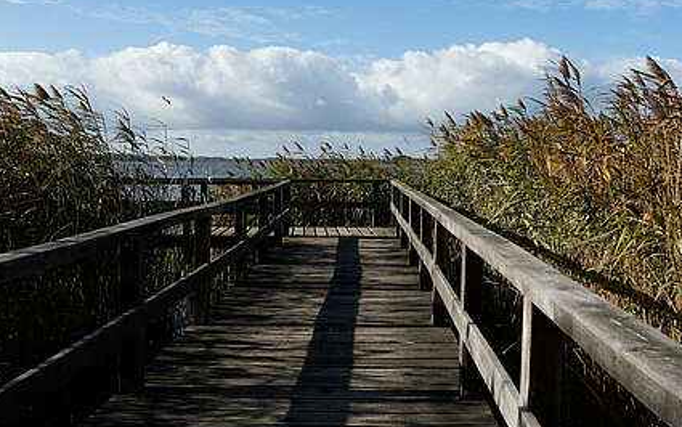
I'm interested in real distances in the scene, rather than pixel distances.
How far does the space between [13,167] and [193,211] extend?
1.42m

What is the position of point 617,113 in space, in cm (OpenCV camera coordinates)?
(199, -72, 489)

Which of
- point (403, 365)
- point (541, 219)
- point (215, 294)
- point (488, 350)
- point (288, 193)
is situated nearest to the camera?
point (488, 350)

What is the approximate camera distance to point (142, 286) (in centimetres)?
360

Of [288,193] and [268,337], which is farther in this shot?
[288,193]

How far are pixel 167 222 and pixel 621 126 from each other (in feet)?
10.3

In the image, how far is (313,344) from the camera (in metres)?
4.60

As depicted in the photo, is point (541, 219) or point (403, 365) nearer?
point (403, 365)

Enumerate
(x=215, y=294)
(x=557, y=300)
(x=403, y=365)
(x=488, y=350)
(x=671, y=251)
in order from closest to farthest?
(x=557, y=300), (x=488, y=350), (x=671, y=251), (x=403, y=365), (x=215, y=294)

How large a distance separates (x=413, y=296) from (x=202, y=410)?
10.4 ft

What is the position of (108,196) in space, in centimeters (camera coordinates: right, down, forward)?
(-183, -14, 544)

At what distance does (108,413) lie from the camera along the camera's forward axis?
331 centimetres

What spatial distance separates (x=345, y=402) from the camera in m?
3.49

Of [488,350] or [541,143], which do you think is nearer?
[488,350]

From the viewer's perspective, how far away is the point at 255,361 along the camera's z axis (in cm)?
419

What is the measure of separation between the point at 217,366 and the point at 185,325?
2.13 metres

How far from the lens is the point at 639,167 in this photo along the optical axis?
4.02m

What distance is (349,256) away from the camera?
877 cm

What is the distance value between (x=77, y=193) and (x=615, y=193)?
11.8 ft

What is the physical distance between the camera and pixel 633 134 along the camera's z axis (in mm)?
4506

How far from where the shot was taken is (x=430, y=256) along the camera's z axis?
208 inches

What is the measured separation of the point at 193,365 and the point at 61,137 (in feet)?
8.11

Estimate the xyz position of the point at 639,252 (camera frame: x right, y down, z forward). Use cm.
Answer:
(164, 22, 377)
